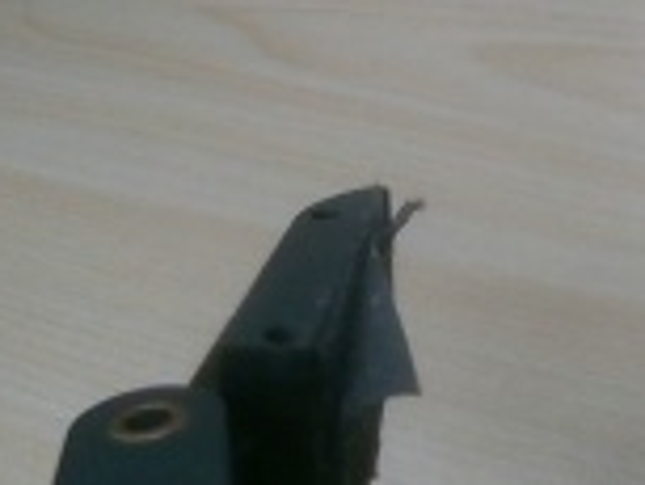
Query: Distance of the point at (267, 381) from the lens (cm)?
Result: roughly 7.2 cm
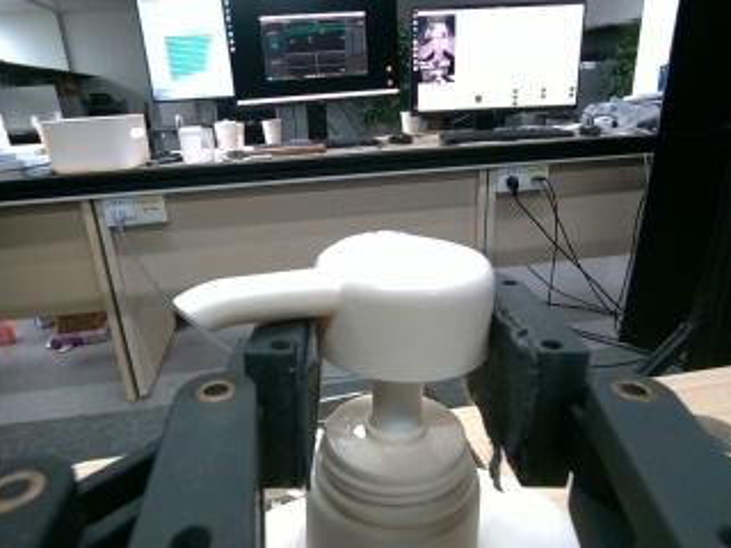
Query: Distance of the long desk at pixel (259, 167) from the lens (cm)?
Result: roughly 101.8 cm
